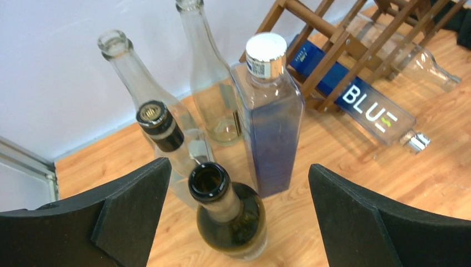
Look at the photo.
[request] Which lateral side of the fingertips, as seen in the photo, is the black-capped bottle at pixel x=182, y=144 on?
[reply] left
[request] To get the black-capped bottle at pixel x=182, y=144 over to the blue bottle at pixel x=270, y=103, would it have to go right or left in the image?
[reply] right
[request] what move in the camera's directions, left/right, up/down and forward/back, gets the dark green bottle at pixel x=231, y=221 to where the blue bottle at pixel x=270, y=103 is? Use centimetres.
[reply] 3.5 right, 10.7 up and 0.6 back
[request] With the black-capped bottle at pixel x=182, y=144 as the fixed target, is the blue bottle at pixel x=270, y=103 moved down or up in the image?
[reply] down
